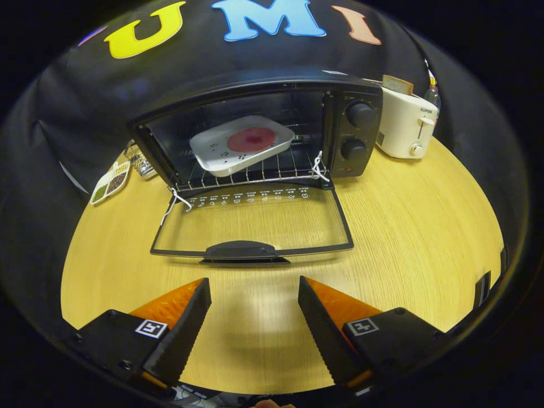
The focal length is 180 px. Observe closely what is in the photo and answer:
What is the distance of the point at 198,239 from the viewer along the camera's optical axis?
9.47 inches

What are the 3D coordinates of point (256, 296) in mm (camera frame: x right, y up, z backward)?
(-15, -117, -176)

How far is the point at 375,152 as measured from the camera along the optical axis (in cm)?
35.4

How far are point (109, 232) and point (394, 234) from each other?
526 mm

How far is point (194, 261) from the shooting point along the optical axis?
21.6 cm

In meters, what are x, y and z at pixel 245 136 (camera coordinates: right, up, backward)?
(-0.042, 0.128, -0.283)

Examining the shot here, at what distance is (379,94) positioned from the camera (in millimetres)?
141

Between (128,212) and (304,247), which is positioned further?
(128,212)

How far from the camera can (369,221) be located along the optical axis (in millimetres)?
230

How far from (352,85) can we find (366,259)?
22.7 centimetres

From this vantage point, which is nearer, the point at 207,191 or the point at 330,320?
the point at 330,320

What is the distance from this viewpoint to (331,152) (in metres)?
0.23

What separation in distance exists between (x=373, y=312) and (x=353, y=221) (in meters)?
0.17

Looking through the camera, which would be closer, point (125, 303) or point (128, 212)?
point (125, 303)

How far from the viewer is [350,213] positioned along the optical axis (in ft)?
0.80

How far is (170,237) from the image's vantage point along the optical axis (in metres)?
0.25

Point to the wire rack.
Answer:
(252, 172)

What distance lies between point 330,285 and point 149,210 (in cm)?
34.3
